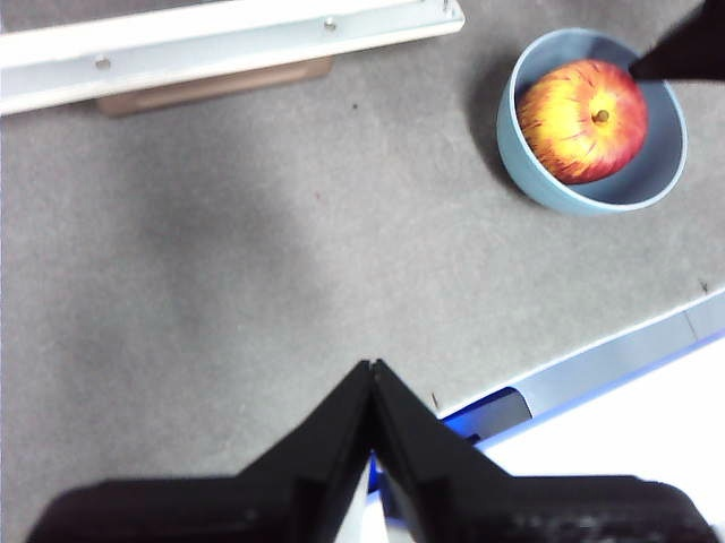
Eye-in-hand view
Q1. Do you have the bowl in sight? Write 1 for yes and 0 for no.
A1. 1

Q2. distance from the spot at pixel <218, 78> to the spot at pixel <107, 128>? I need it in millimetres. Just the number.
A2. 69

